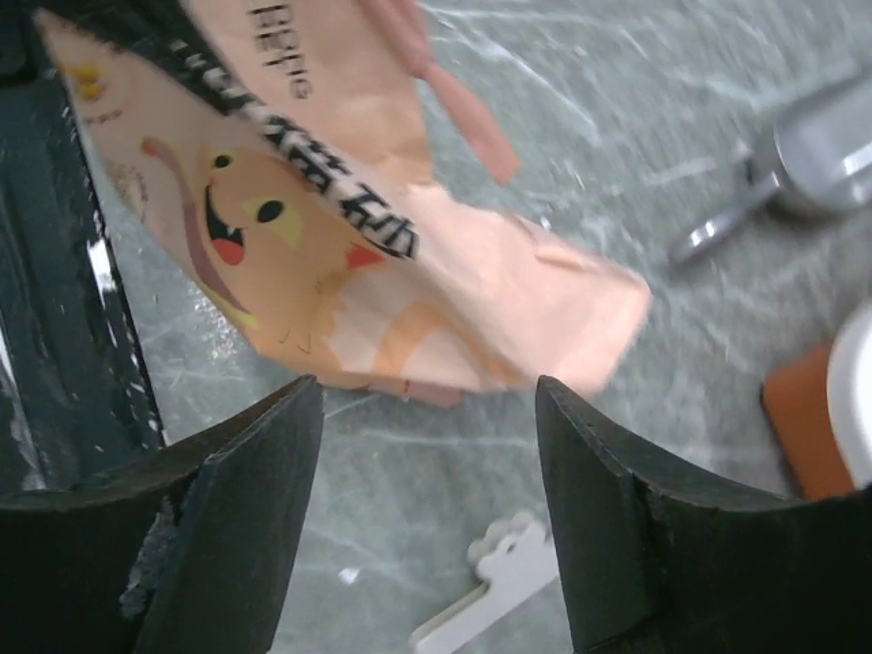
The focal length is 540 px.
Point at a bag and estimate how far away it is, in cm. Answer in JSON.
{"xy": [294, 198], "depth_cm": 20.2}
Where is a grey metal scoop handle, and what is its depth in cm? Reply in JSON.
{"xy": [758, 196], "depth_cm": 33.6}
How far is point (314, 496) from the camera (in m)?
0.31
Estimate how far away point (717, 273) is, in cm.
36.4
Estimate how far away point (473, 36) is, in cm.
35.6
